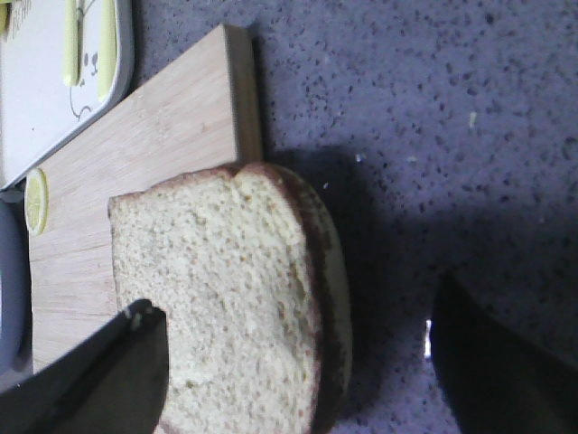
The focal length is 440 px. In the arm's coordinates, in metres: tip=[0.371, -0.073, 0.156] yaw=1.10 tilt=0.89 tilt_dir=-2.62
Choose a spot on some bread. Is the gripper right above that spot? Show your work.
Bread: at (233, 250)
Spot straight below the gripper: (405, 306)
Offset right in the picture: about -0.049 m
Offset up in the picture: about 0.020 m
Picture right, in the arm's axes = (cos(yaw), sin(yaw)) = (cos(1.10), sin(1.10)) = (0.454, 0.891)
Picture up, in the arm's axes = (-sin(yaw), cos(yaw)) = (-0.891, 0.454)
Move = offset right * picture right + offset up * picture up = -0.049 * (0.454, 0.891) + 0.020 * (-0.891, 0.454) = (-0.040, -0.035) m
Goal = tip + move = (0.371, -0.073) + (-0.040, -0.035) = (0.331, -0.108) m
Distance to move = sqrt((-0.040)^2 + (-0.035)^2) = 0.053 m
Lined up (within 0.02 m)? 0.053 >= 0.02, so no
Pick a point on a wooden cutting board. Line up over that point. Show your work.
Wooden cutting board: at (191, 119)
Spot straight below the gripper: (405, 306)
Offset right in the picture: about -0.103 m
Offset up in the picture: about 0.084 m
Picture right, in the arm's axes = (cos(yaw), sin(yaw)) = (cos(1.10), sin(1.10)) = (0.454, 0.891)
Picture up, in the arm's axes = (-sin(yaw), cos(yaw)) = (-0.891, 0.454)
Move = offset right * picture right + offset up * picture up = -0.103 * (0.454, 0.891) + 0.084 * (-0.891, 0.454) = (-0.122, -0.054) m
Goal = tip + move = (0.371, -0.073) + (-0.122, -0.054) = (0.249, -0.127) m
Distance to move = sqrt((-0.122)^2 + (-0.054)^2) = 0.133 m
Lined up before the move (within 0.02 m)? 0.133 >= 0.02, so no
